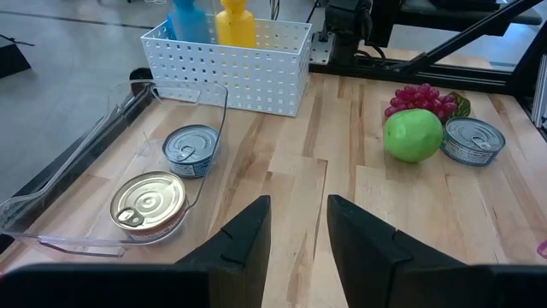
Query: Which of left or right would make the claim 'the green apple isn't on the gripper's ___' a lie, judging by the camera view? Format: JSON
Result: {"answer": "right"}
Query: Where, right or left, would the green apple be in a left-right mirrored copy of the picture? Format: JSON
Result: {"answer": "left"}
